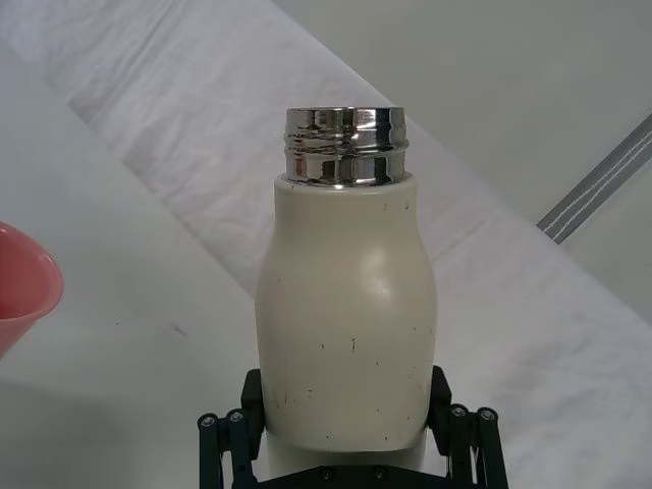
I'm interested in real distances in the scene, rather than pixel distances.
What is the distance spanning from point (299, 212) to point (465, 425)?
97 millimetres

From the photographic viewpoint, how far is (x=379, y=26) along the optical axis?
76.2cm

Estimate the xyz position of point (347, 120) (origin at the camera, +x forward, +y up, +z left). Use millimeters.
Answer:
(112, 36, -5)

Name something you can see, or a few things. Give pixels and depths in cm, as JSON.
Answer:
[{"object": "thermos", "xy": [346, 337], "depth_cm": 11.9}]

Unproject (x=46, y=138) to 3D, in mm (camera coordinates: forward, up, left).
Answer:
(466, 133, 333)

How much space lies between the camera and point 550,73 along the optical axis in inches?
27.63

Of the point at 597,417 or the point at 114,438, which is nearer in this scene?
the point at 114,438

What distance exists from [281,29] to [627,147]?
0.602m

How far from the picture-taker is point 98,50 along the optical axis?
642mm

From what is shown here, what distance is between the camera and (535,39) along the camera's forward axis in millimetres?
704

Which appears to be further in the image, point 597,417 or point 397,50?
point 397,50

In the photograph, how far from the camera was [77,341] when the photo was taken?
0.894ft

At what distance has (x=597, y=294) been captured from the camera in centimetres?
48.0

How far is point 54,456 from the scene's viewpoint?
0.206 m

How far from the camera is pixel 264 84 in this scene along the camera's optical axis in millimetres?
576

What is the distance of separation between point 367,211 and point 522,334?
464 mm

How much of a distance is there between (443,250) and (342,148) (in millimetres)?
431

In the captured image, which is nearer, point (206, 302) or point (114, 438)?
point (114, 438)
